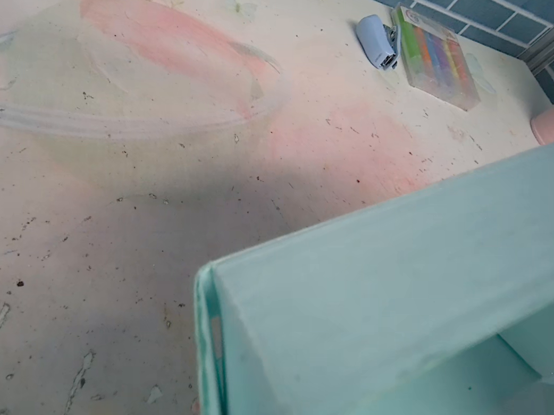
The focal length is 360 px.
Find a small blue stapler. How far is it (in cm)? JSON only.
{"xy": [378, 37], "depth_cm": 41.6}
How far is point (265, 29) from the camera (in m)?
0.376
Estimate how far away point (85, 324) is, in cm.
18.8
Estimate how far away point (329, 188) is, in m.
0.304
